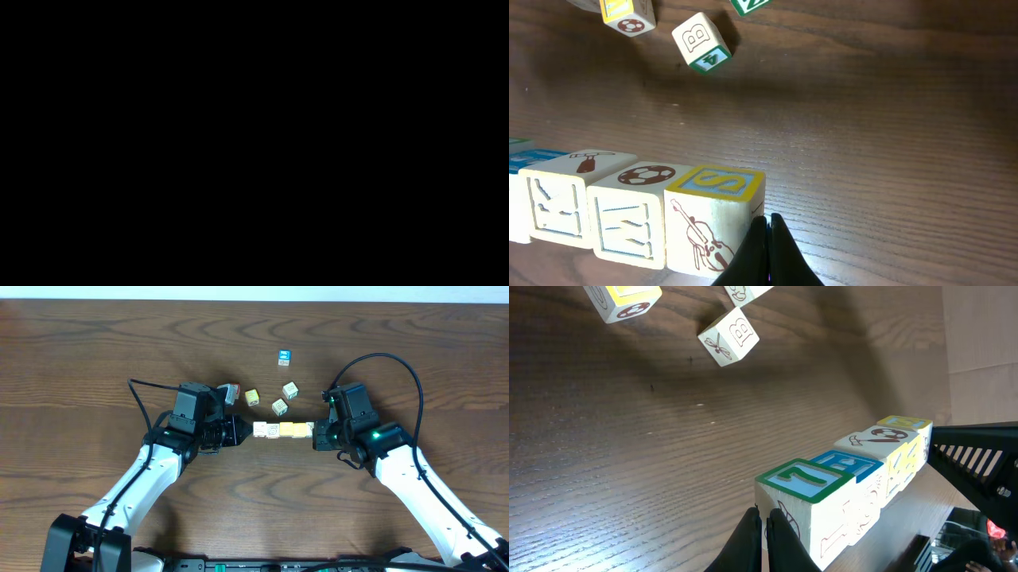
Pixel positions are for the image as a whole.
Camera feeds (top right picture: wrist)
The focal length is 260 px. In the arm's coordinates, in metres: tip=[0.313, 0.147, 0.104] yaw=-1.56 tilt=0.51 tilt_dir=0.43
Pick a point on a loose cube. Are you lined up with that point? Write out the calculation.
Loose cube: at (703, 41)
Going straight down, the gripper lands at: (793, 190)
Gap right in the image ≈ -0.063 m
Gap up in the image ≈ 0.111 m
Image right, in the arm's axes = (cos(yaw), sin(yaw)) = (cos(-1.56), sin(-1.56)) = (0.011, -1.000)
Image up, in the arm's axes = (-sin(yaw), cos(yaw)) = (1.000, 0.011)
Move = gap right × image right + gap up × image up = -0.063 × (0.011, -1.000) + 0.111 × (1.000, 0.011) = (0.110, 0.064) m
Target = tip + move = (0.313, 0.147) + (0.110, 0.064) = (0.423, 0.211) m
Distance to move = √(0.110² + 0.064²) = 0.127 m
Lined up (within 0.02 m)? 0.127 ≥ 0.02, so no
